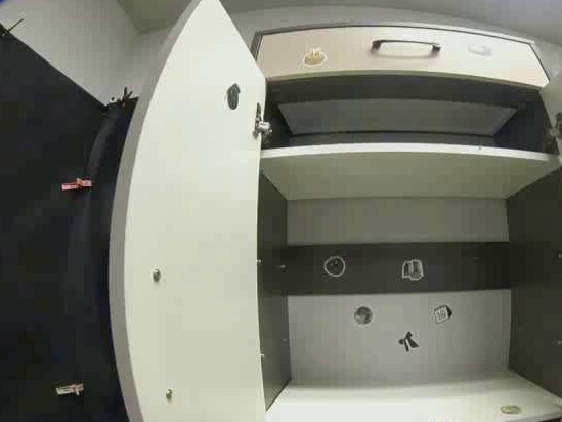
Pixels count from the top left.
Input: Please estimate how far pixel (320, 107) lies from the tall white shoe cabinet at (407, 212).
a: 62.7 centimeters
b: 121.0 centimeters
c: 16.9 centimeters
d: 32.5 centimeters
Output: d: 32.5 centimeters
Input: Estimate, in the real 3D scene, the distance from pixel (520, 286) to pixel (472, 233).
a: 9.4 centimeters
b: 34.1 centimeters
c: 65.0 centimeters
d: 17.9 centimeters
Output: d: 17.9 centimeters
Input: Would pixel (356, 240) be farther from the viewpoint than pixel (275, 159)?
a: No
b: Yes
Output: b: Yes
Input: depth from camera for pixel (320, 107)
a: 64.5 centimeters
b: 139.9 centimeters
Output: a: 64.5 centimeters
Input: Looking at this photo, what's the depth of the tall white shoe cabinet at (407, 212)?
a: 135.8 centimeters
b: 69.7 centimeters
Output: b: 69.7 centimeters
Input: camera to pixel (520, 286) distance pls
a: 52.9 centimeters
b: 101.2 centimeters
Output: a: 52.9 centimeters
Input: Would you say pixel (472, 233) is behind pixel (436, 45), depth-wise, from the camera's view?
a: Yes
b: No
Output: a: Yes
Input: Can you tell how far pixel (294, 313) is from the camera?
a: 149.0 centimeters
b: 325.2 centimeters
c: 68.2 centimeters
d: 709.8 centimeters
Output: c: 68.2 centimeters
